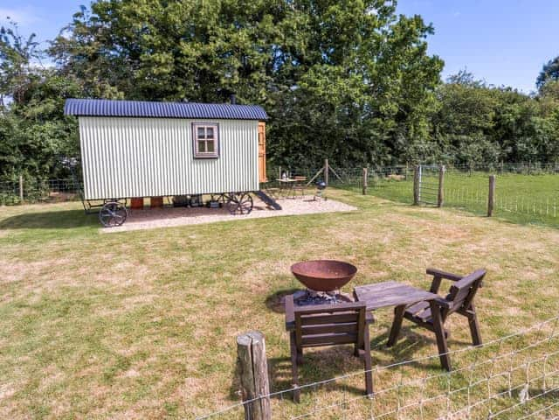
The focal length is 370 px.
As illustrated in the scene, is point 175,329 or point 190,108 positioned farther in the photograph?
point 190,108

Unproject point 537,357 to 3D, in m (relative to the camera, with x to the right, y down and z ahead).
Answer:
(2.73, 1.56, 3.93)

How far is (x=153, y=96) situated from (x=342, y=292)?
17037mm

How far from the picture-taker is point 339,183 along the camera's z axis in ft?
64.9

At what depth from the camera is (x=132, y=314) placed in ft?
16.4

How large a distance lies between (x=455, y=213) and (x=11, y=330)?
36.3 ft

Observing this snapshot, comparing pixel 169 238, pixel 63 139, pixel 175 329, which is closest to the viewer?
pixel 175 329

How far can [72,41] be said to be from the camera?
18.7 meters

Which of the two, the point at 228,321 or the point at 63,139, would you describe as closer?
the point at 228,321

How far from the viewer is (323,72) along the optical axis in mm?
18156

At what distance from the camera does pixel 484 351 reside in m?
4.04

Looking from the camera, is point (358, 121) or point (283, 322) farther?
point (358, 121)

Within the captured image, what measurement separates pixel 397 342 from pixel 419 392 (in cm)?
90

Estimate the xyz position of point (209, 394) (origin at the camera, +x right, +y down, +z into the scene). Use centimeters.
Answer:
(-65, 169, 341)

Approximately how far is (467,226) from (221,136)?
7.47 metres

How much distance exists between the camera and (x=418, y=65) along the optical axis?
59.8 feet

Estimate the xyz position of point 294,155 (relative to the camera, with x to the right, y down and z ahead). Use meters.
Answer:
(0.85, -3.03, 20.59)

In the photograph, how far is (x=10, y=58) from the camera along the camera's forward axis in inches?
682

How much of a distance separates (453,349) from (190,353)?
9.53 ft

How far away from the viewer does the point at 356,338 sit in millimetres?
3350

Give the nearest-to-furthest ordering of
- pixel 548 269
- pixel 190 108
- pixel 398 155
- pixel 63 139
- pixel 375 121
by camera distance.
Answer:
pixel 548 269
pixel 190 108
pixel 63 139
pixel 375 121
pixel 398 155

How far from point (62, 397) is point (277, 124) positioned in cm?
1751

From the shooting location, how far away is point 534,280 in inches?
238
